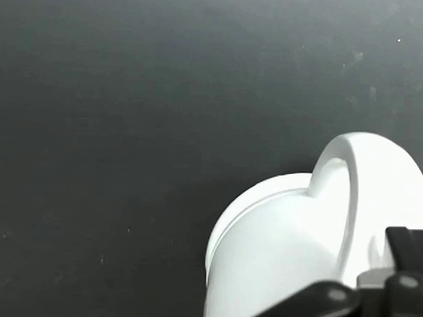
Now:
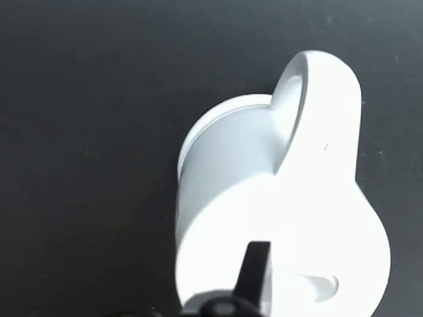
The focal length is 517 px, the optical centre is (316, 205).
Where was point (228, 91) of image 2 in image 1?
[260, 180]
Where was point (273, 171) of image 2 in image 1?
hidden
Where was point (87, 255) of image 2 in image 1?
out of view
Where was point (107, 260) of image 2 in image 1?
out of view
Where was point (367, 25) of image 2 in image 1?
[417, 93]
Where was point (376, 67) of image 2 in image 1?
out of view
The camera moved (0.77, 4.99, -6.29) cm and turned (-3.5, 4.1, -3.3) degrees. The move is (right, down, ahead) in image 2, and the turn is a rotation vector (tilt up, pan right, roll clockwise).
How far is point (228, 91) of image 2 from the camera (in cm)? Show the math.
Same point in image 1: (260, 180)
Lens distortion: small
With the camera's turn undone = (260, 180) rotated by (3.5, -4.1, 3.3) degrees = (224, 143)
Shift in y = 143 − 91 = 52 px
Pixels from centre = 143 − 205 = -62 px
Depth = (focal length × move down − pixels from centre × move ahead) / shift = (517 × 4.99 − (-62) × (-6.29)) / 52 = (2579.83 − 389.98) / 52 = 2189.85 / 52 = 42.1 cm
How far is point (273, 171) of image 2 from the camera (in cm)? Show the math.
Same point in image 1: hidden, so can't triangulate
Depth ≈ 28.6 cm
